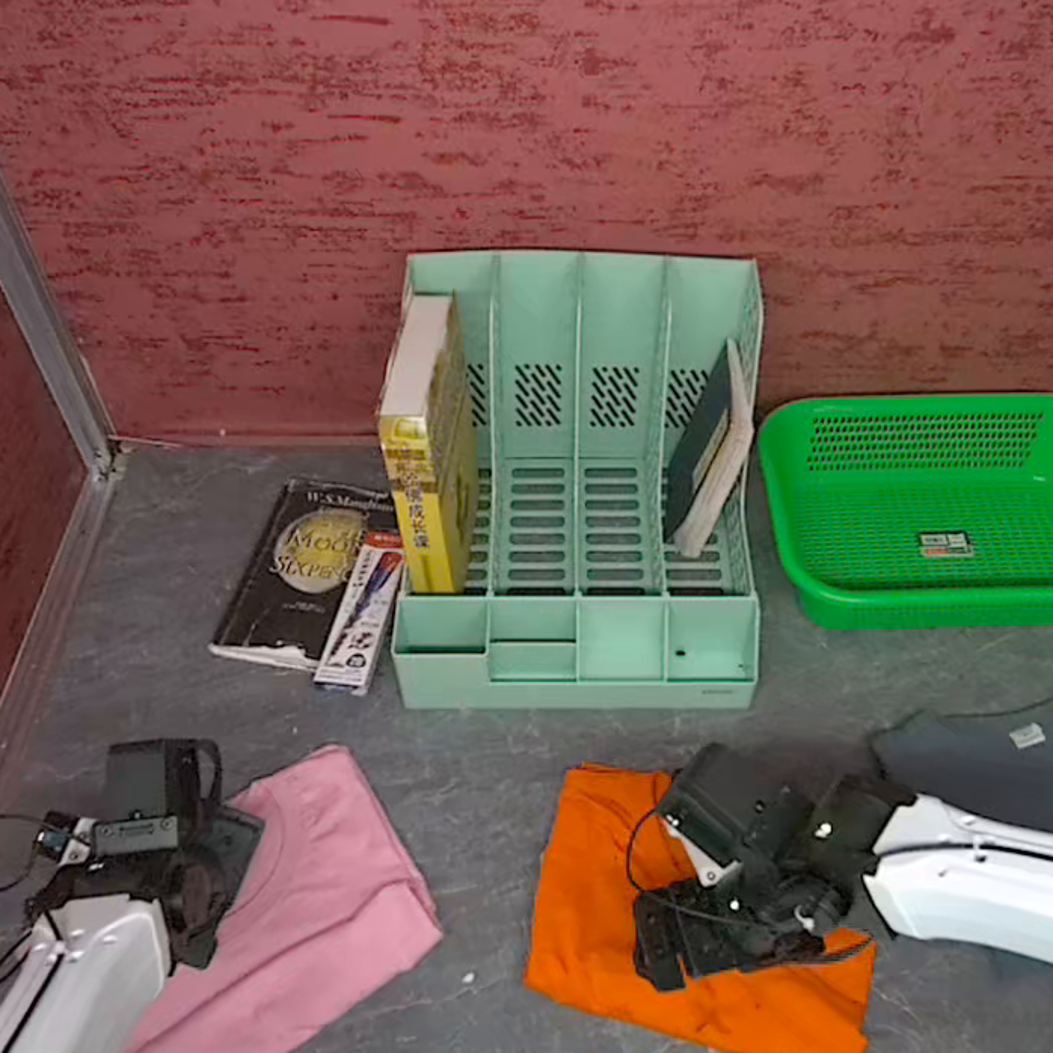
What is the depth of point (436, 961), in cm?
86.8
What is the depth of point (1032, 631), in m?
1.09
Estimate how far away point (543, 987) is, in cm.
83.6
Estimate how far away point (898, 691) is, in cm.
103.8
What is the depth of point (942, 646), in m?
1.07
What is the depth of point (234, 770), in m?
0.97
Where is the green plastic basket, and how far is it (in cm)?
(887, 513), 117.1 cm
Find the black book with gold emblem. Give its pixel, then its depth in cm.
(282, 604), 106.8 cm
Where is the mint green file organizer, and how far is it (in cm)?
(616, 450), 117.2 cm
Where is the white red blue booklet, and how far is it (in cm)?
(364, 608), 104.7 cm
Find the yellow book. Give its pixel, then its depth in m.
(432, 450), 0.897 m
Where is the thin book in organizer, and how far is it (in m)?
(711, 460), 1.032 m
